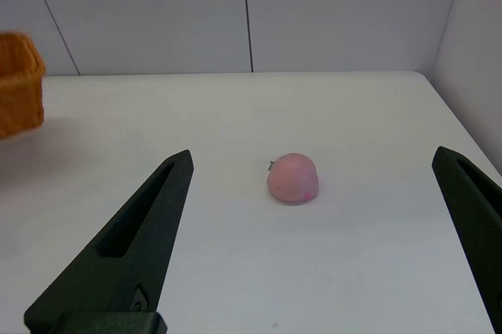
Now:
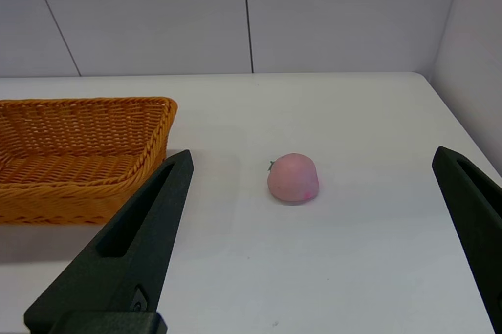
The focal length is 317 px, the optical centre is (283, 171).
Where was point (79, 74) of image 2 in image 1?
[78, 73]
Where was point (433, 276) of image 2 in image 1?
[433, 276]
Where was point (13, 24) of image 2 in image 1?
[12, 23]
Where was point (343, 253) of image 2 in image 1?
[343, 253]
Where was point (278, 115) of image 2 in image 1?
[278, 115]
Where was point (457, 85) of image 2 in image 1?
[457, 85]
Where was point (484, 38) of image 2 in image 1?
[485, 38]
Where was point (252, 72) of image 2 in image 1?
[252, 71]
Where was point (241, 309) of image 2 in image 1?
[240, 310]
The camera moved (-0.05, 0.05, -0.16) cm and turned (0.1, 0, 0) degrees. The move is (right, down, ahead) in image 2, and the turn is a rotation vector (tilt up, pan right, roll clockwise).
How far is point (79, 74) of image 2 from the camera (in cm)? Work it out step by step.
Same point in image 1: (78, 73)
Lens distortion: small
Without the rotation = (78, 73) rotated by (-0.1, 0, 0) degrees = (78, 74)
Disparity in x = 78 - 79 = -1 px, too small to triangulate
Estimated depth ≈ 69.1 cm
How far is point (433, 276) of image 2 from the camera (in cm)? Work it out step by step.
Same point in image 1: (433, 276)
Lens distortion: small
Without the rotation = (433, 276) rotated by (-0.1, 0, 0) degrees = (433, 277)
Disparity in y = 277 - 276 = 1 px, too small to triangulate
Estimated depth ≈ 28.5 cm
